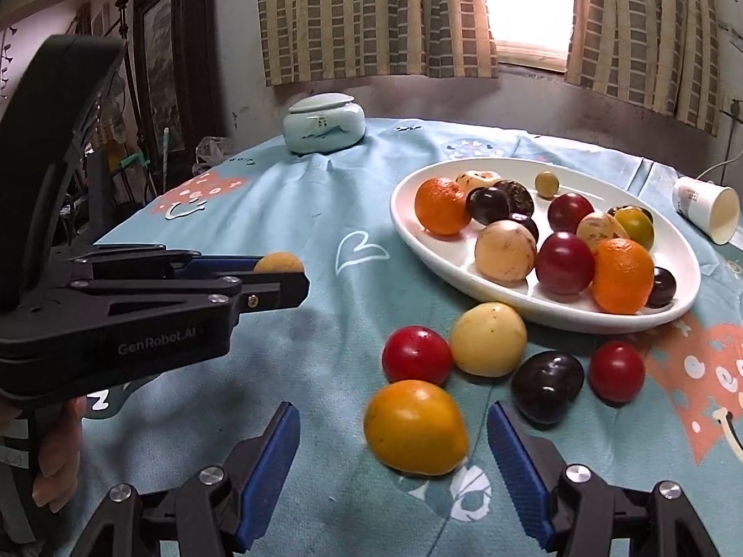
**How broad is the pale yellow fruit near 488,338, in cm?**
Roughly 3.7cm.

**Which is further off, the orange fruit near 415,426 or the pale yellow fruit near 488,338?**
Farther: the pale yellow fruit

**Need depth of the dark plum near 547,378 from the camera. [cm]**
Looks like 13.7cm.

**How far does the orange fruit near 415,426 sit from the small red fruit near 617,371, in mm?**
Somewhere around 103mm.

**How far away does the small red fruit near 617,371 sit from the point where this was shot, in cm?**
Depth: 13.8cm.

